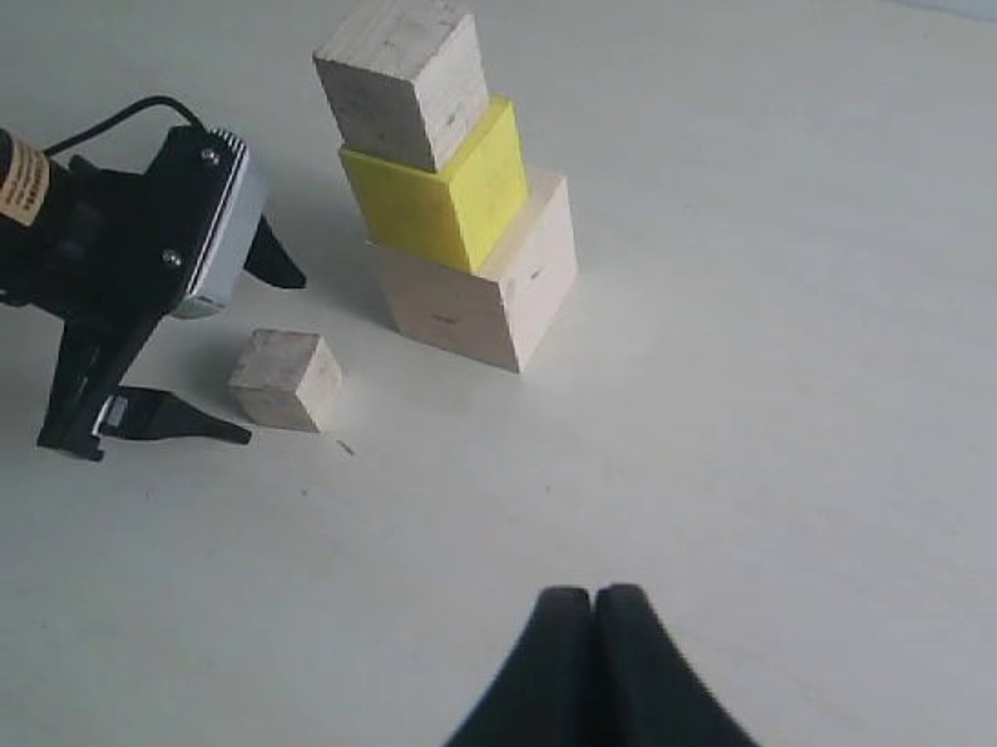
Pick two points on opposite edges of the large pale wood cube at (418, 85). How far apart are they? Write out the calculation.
Actual span ≈ 7.0 cm
Endpoints: (322, 85), (486, 85)
Apparent span = 486 − 322 = 164 px
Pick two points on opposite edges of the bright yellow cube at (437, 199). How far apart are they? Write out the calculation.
Actual span ≈ 8.3 cm
Endpoints: (367, 223), (524, 170)
Apparent span = √((524 − 367)² + (223 − 170)²) = 166 px
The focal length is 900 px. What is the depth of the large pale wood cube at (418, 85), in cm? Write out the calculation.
Depth = focal length × actual span ÷ apparent span = 900 × 7.0 ÷ 164 = 38.4 cm
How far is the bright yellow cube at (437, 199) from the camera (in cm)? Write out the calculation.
Depth = focal length × actual span ÷ apparent span = 900 × 8.3 ÷ 166 = 45.0 cm
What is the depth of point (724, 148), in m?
0.60
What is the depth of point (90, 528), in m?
0.48
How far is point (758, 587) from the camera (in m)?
0.43
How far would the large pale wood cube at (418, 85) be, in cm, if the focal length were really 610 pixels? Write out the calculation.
Depth = focal length × actual span ÷ apparent span = 610 × 7.0 ÷ 164 = 26.0 cm
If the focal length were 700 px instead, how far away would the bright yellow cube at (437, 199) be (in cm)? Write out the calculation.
Depth = focal length × actual span ÷ apparent span = 700 × 8.3 ÷ 166 = 35.0 cm
